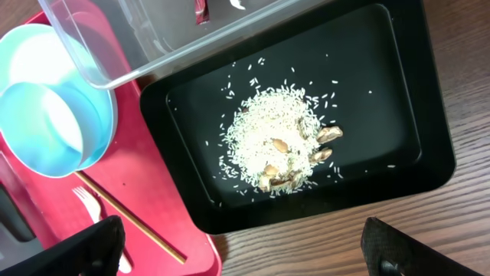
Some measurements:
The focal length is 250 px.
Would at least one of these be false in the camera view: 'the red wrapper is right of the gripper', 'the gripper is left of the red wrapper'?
Yes.
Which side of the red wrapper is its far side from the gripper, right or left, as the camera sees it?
Left.
